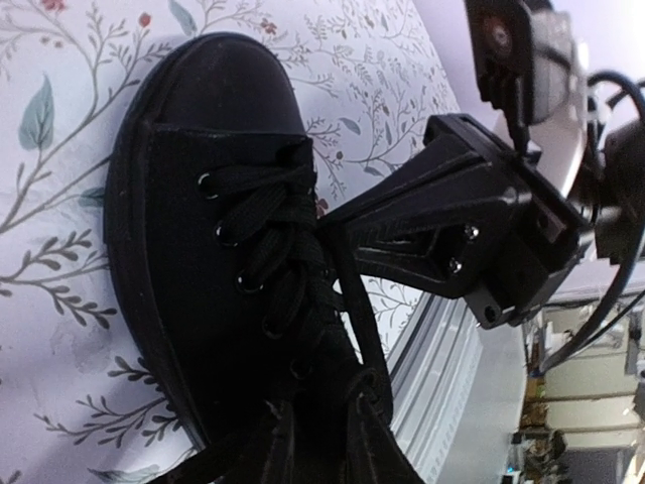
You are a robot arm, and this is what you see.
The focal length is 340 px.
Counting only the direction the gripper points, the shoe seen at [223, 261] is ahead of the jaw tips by 3 cm.
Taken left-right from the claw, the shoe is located 3 cm to the left.
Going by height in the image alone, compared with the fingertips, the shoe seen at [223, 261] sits higher.
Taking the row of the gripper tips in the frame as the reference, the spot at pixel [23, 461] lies below it.
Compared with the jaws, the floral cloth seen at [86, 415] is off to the left.
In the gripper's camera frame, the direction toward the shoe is up.
